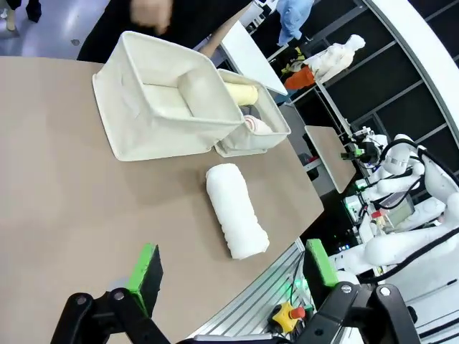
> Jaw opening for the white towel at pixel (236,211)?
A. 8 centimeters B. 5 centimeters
A. 8 centimeters
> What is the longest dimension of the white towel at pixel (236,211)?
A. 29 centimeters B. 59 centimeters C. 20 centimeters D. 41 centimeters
C. 20 centimeters
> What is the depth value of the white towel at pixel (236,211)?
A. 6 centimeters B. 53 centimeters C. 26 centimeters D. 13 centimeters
B. 53 centimeters
